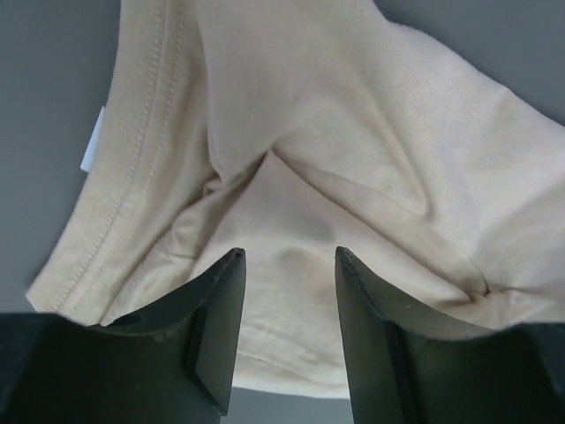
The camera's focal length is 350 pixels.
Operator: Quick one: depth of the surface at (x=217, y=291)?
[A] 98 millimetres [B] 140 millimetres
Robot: A
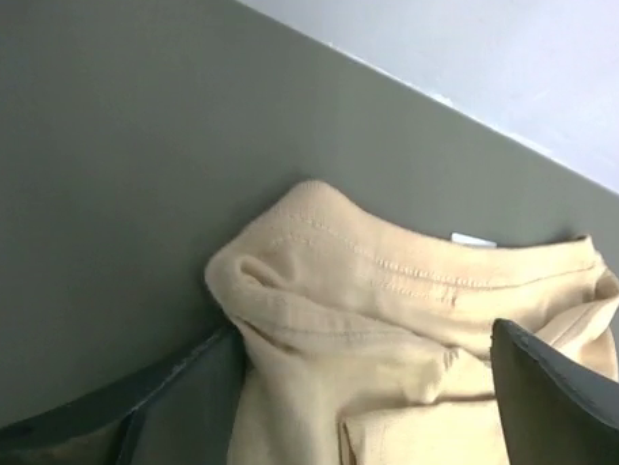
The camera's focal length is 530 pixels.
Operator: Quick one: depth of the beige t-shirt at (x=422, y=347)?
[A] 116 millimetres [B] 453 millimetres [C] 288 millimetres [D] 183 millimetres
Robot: D
